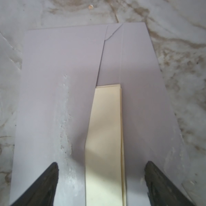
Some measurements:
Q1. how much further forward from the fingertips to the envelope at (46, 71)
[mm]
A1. about 63mm

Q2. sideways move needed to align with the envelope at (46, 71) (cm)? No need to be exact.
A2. 6cm to the left

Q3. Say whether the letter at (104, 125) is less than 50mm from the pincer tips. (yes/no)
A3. yes

